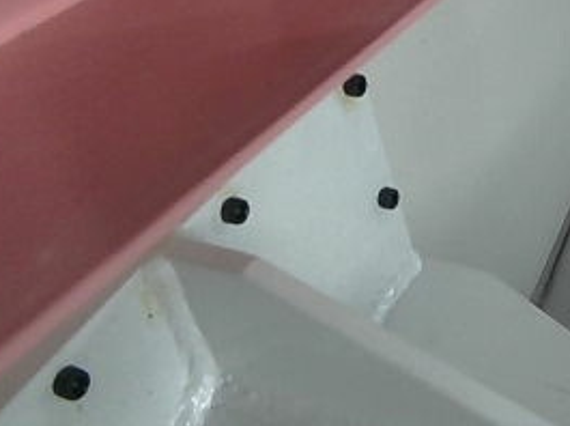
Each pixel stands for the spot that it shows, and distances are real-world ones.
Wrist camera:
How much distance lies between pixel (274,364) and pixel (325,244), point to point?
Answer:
9 cm
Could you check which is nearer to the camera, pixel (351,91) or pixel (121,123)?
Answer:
pixel (121,123)
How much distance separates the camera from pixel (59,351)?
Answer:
32 cm
